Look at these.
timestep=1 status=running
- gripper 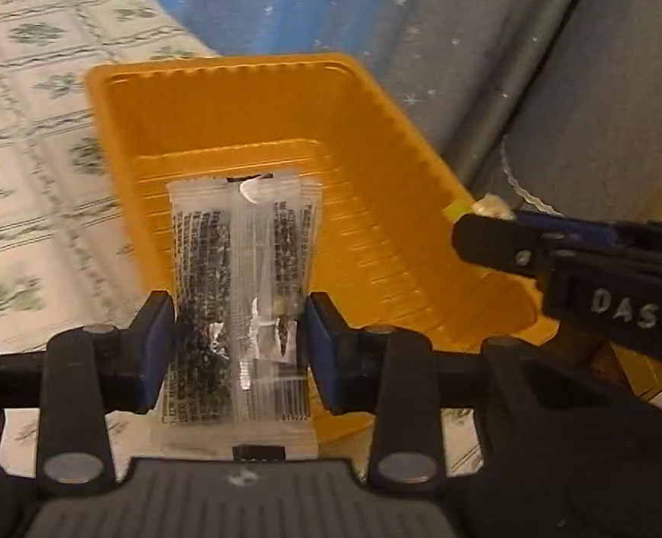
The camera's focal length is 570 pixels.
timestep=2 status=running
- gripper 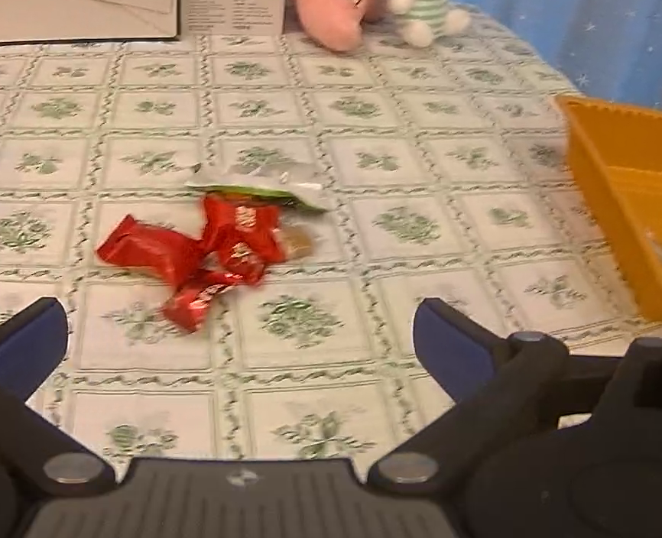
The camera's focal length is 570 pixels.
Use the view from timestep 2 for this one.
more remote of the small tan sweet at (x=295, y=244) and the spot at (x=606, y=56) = The spot at (x=606, y=56)
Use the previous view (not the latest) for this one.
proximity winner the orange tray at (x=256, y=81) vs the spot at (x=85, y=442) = The spot at (x=85, y=442)
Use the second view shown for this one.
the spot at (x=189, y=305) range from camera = 34.8 centimetres
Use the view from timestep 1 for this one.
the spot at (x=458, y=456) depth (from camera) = 31.6 centimetres
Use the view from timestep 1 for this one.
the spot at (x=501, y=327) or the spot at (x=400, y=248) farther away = The spot at (x=400, y=248)
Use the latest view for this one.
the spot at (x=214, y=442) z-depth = 30.3 centimetres
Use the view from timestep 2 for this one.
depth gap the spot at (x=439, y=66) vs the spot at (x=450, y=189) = 18.1 centimetres
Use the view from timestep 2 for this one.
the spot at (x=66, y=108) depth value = 49.8 centimetres
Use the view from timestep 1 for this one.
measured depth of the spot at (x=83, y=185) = 35.5 centimetres
